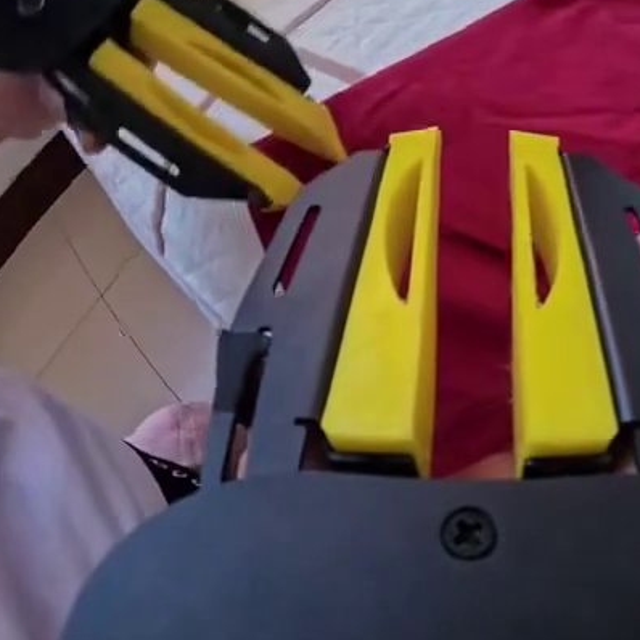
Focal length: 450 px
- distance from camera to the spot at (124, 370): 1021 mm
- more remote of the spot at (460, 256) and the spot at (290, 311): the spot at (460, 256)
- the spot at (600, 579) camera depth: 42 mm
